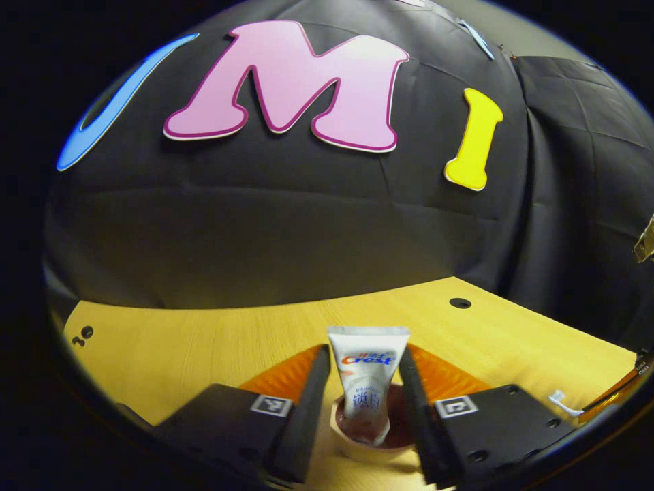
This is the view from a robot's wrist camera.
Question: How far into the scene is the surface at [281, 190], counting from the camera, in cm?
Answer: 30.0 cm

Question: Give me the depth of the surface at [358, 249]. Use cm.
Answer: 37.7 cm

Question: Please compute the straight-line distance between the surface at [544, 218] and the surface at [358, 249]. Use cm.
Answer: 73.5 cm

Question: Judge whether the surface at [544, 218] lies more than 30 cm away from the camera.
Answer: yep

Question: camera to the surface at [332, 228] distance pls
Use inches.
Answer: 13.7 in

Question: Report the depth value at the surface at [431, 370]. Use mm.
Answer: 88 mm

